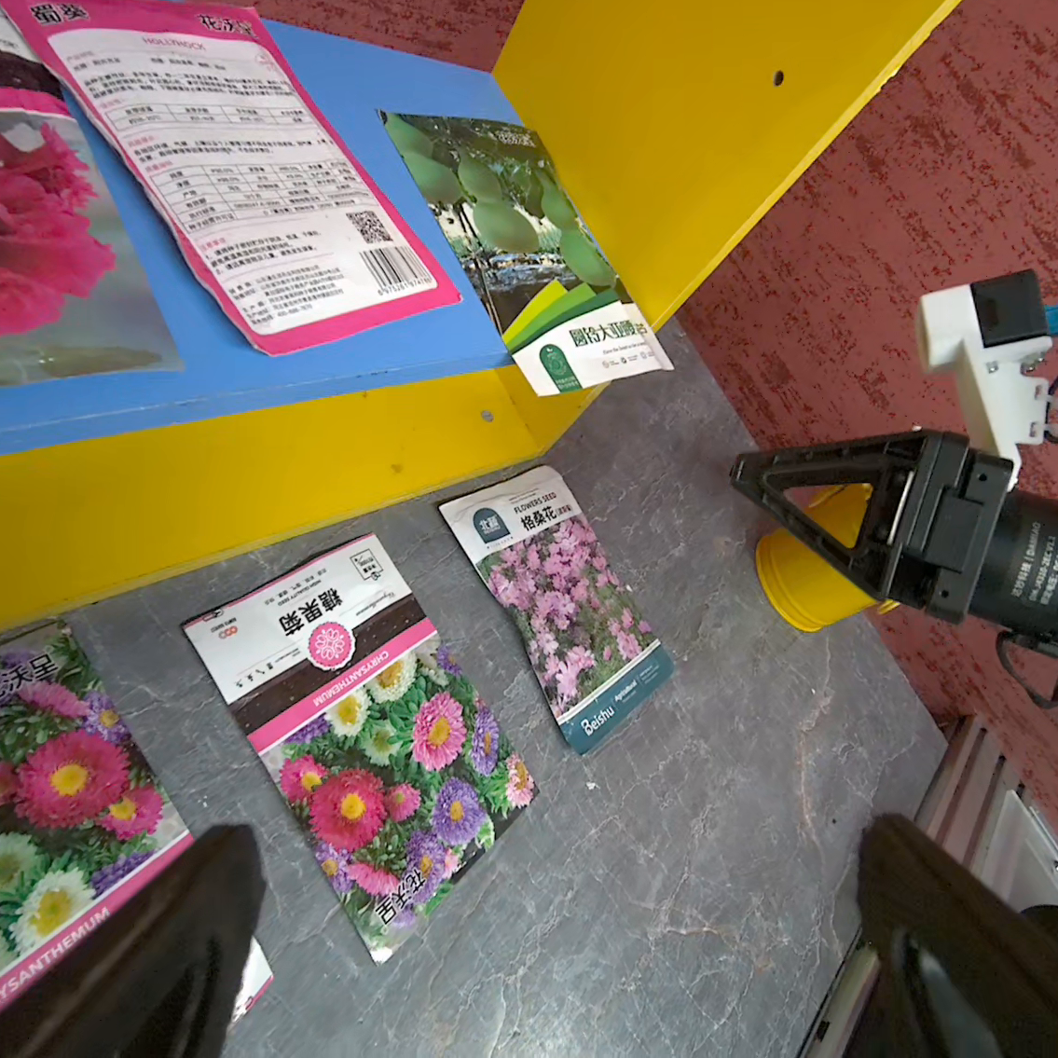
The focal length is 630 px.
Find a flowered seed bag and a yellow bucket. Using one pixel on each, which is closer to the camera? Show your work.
Flowered seed bag: at (597, 655), depth ~ 41.8 cm
Yellow bucket: at (816, 597), depth ~ 53.3 cm
Comparison: 41.8 < 53.3
Closer to the camera: flowered seed bag
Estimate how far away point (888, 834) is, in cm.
8.8
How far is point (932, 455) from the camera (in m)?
0.238
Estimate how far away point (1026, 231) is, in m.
0.526
